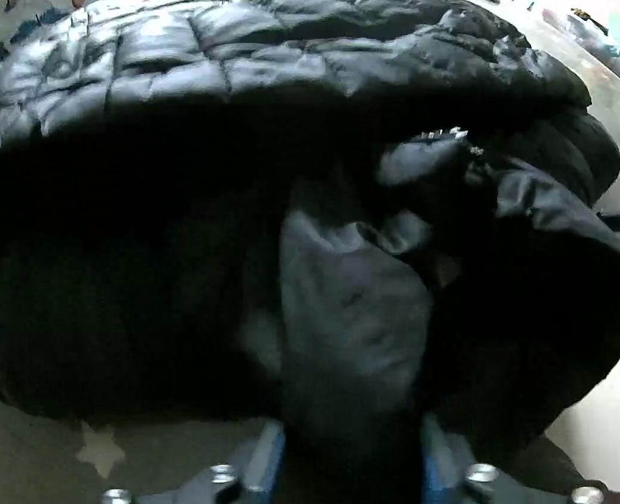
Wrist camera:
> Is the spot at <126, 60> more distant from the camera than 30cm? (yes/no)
No.
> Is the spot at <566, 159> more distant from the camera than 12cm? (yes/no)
Yes.
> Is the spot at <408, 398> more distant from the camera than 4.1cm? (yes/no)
Yes.
